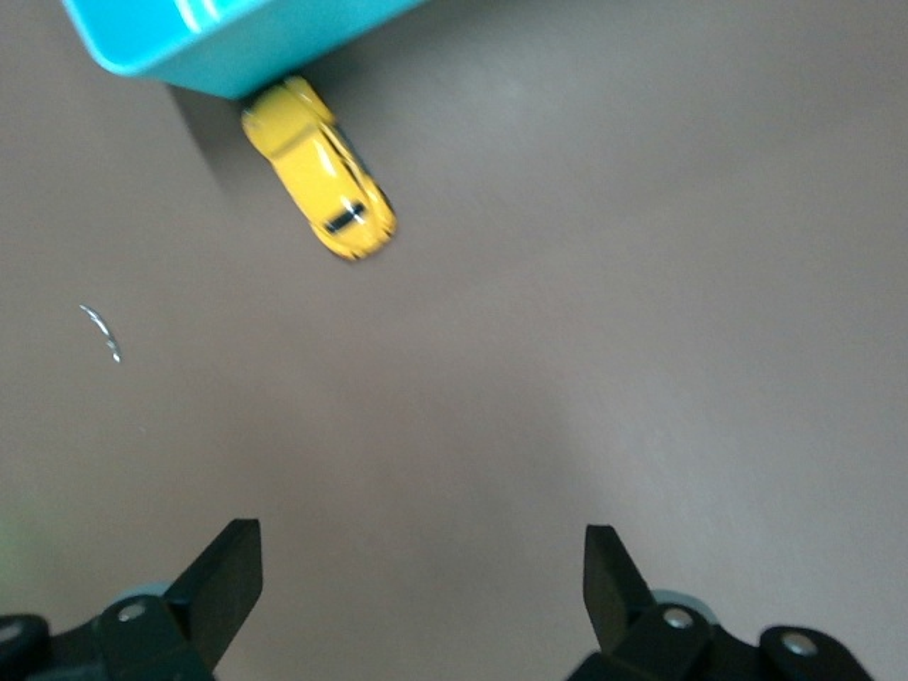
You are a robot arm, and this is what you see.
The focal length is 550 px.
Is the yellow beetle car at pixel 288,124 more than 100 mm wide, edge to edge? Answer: No
